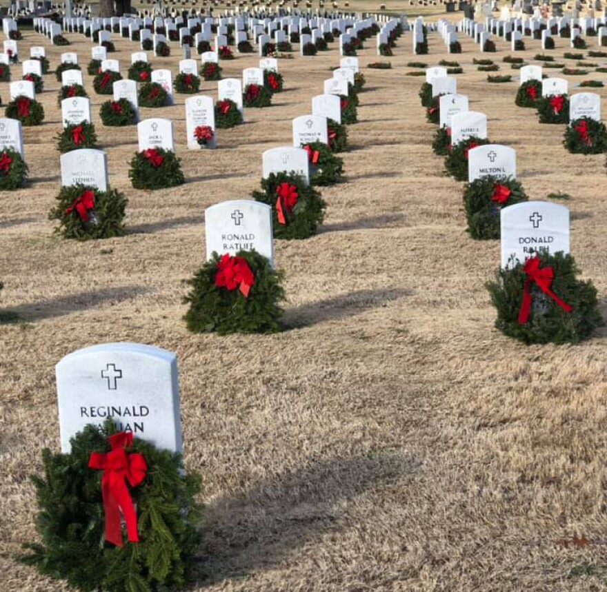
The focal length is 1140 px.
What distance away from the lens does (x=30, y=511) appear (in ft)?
20.3

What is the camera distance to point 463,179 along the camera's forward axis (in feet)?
55.7

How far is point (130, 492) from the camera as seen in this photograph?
5.18 meters

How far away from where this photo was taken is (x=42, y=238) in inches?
549

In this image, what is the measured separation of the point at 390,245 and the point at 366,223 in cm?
156

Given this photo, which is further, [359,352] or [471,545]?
[359,352]

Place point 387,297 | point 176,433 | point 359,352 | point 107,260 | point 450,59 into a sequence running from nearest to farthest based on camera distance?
point 176,433 < point 359,352 < point 387,297 < point 107,260 < point 450,59

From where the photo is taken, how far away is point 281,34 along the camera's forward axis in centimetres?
4619

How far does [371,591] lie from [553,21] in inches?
1988

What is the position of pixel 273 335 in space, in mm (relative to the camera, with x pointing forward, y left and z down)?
(9383, 248, 330)

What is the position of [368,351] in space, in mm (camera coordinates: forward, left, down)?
(8867, -508, 436)

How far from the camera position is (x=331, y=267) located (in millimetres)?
12125

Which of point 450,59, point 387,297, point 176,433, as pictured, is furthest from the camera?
point 450,59

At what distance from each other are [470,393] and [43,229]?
26.8ft

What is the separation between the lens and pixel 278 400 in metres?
7.81

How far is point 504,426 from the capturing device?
23.7 feet

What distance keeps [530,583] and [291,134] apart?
18376 mm

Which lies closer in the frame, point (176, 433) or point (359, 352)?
point (176, 433)

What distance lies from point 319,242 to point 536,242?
4.50m

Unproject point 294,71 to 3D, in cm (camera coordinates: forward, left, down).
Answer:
(3678, 28, -727)

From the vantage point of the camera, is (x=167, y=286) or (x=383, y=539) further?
(x=167, y=286)

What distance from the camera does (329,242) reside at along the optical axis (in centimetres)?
1334

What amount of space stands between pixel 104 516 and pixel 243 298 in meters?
4.33
